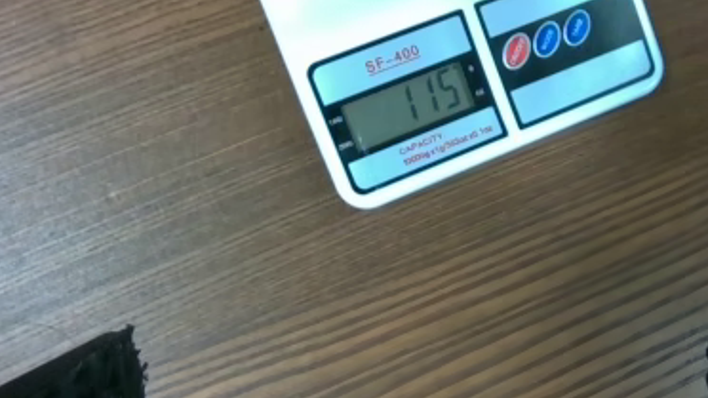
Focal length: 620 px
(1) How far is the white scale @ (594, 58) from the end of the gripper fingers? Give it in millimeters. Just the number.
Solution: 196
